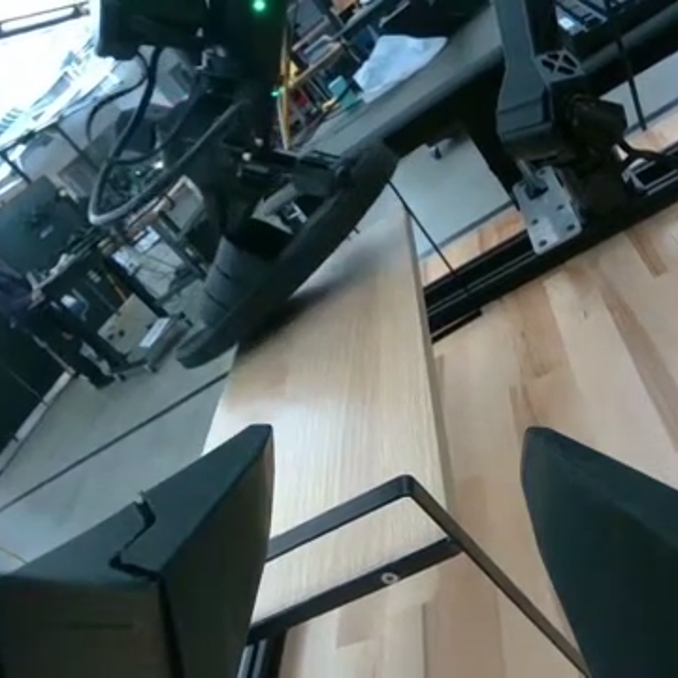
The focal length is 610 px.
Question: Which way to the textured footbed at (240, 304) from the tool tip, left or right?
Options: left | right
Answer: left

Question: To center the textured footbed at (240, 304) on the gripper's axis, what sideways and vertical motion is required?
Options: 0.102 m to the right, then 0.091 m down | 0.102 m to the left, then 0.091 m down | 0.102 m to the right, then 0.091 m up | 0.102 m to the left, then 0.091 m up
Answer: 0.102 m to the left, then 0.091 m down

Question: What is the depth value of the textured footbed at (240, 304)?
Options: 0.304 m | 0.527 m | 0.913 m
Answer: 0.527 m

